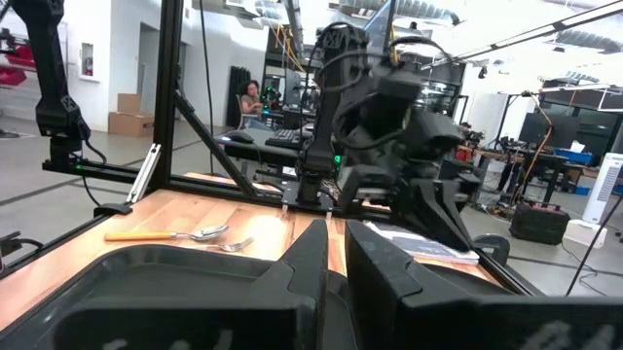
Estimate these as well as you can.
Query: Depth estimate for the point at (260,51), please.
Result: It's about 5075 mm away.
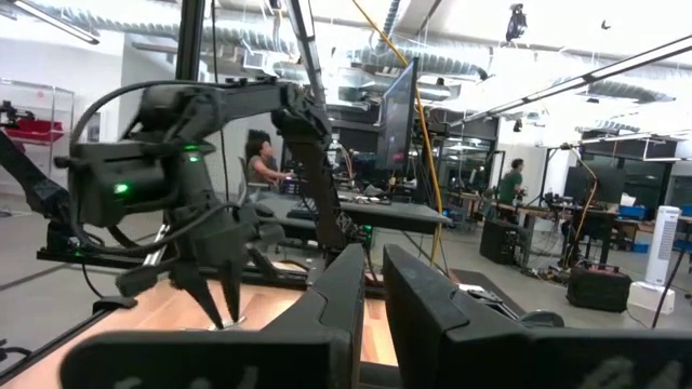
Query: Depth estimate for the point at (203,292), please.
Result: It's about 386 mm away.
